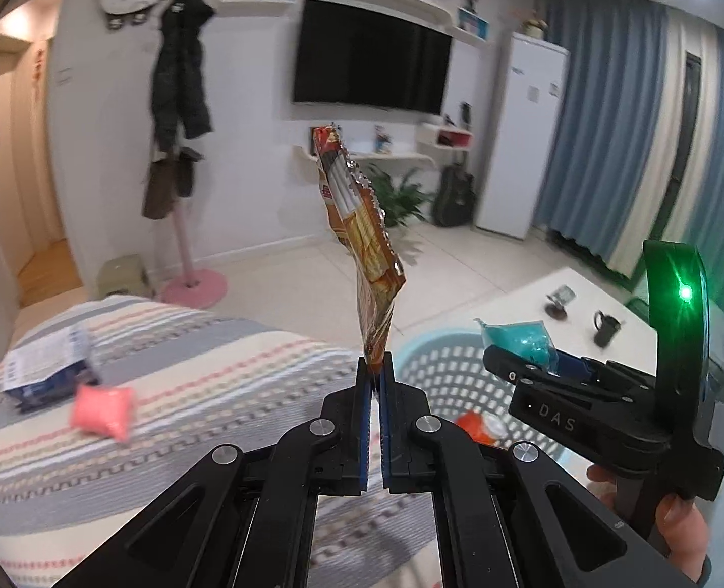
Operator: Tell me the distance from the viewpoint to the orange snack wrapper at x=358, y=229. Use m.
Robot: 0.094 m
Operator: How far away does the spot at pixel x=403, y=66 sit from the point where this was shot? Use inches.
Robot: 58.9 in
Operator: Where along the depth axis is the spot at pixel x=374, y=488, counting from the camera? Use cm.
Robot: 19.2 cm
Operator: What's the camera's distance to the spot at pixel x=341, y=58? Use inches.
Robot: 51.5 in
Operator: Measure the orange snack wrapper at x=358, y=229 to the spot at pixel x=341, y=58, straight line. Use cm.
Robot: 173.6 cm
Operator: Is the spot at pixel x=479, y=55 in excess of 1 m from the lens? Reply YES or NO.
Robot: YES
